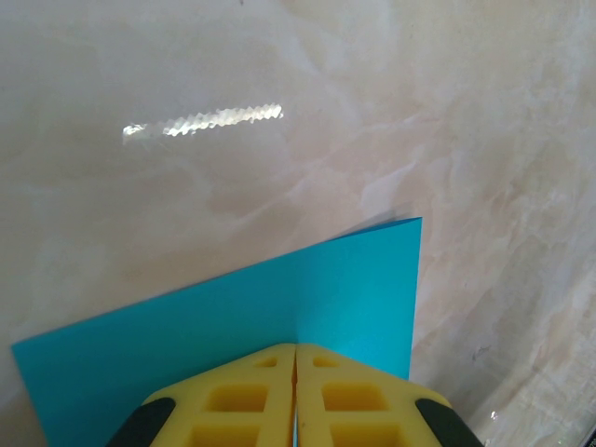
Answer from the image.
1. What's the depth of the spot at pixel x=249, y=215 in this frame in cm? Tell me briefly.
The spot at pixel x=249, y=215 sits about 7.4 cm away.
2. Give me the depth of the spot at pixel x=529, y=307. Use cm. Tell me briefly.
Depth: 17.6 cm.
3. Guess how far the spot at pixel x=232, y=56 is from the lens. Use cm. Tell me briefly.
6.4 cm.
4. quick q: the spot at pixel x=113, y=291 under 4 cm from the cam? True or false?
false
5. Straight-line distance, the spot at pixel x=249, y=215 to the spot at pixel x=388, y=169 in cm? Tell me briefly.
approx 4.2 cm
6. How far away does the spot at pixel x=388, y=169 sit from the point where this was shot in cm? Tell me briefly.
Roughly 9.5 cm from the viewpoint.
